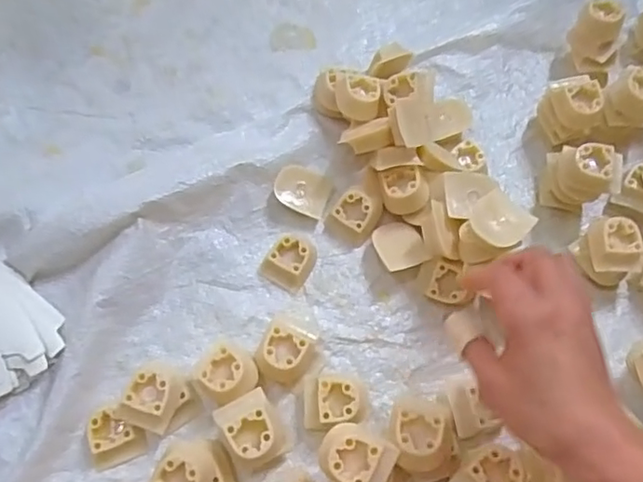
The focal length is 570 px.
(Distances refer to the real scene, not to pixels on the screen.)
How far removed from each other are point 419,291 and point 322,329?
86 mm

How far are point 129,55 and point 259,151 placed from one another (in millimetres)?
174

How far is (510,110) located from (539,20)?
0.334 ft

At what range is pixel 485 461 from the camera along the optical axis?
0.371 m

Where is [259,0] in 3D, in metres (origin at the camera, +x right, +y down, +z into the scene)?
(-0.063, -0.246, 0.586)

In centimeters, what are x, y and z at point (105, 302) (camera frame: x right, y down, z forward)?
(-16.5, 4.7, 43.9)

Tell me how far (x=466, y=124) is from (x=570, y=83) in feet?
0.300

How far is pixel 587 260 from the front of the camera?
1.494ft

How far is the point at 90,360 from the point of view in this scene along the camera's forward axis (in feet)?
1.412

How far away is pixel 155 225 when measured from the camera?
465mm

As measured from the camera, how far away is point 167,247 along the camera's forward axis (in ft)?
1.542

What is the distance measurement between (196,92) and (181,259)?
166 mm

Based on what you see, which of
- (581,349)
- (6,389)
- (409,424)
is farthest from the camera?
(6,389)

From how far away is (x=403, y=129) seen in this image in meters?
0.451

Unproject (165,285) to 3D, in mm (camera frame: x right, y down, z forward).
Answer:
(-126, 36, 463)

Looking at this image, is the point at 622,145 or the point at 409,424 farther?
the point at 622,145

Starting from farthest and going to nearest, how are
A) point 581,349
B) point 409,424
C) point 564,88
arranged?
point 564,88, point 409,424, point 581,349

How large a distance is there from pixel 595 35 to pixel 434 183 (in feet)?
0.701

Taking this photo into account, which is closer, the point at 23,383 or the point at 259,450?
the point at 259,450

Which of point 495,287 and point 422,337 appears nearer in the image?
point 495,287

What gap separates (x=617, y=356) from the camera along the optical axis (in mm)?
455

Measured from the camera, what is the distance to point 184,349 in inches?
17.65

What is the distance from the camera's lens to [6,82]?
0.529 metres
